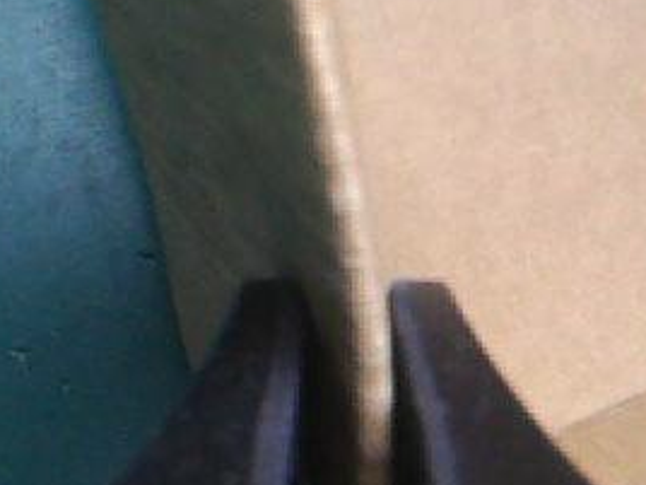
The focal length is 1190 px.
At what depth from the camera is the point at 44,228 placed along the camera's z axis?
24.9 cm

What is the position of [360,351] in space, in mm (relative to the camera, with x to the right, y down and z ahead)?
(3, 9, 103)

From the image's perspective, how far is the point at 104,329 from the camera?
251mm

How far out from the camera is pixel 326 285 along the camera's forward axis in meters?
0.11

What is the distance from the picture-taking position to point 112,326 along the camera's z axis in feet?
0.82

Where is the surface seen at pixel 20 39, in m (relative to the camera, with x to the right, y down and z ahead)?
(-0.063, -0.042, 0.248)

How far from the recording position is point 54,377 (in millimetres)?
249

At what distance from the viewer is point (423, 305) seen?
11.2 centimetres

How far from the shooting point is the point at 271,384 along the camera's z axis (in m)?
0.10

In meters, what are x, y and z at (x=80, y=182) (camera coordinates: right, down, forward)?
(-0.050, -0.013, 0.250)

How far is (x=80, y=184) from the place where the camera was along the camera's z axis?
0.821 ft

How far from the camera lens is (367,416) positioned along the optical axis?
105mm
